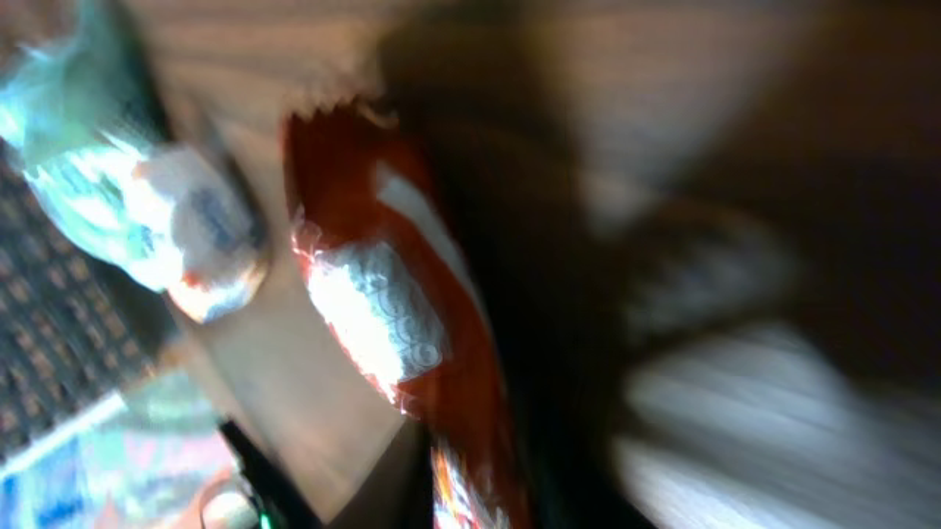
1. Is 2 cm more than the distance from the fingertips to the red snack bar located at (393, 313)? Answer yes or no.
no
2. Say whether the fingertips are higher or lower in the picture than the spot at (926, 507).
higher
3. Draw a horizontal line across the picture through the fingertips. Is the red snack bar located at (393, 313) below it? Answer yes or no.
no
